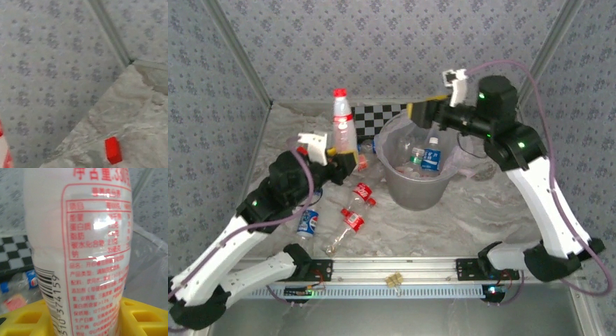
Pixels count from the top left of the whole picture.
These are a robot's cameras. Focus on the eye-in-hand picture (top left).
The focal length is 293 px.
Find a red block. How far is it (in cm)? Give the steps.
Location: (112, 150)
Edges: (109, 138), (115, 163)
Size in pixels = sqrt((115 - 109)^2 + (163 - 138)^2) = 26 px
Real size ≈ 6.6 cm
Depth = focal length * real size / size in pixels = 293 * 6.6 / 26 = 74.4 cm
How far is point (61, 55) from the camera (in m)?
0.862
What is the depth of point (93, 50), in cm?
93.0
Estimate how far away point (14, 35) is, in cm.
76.1
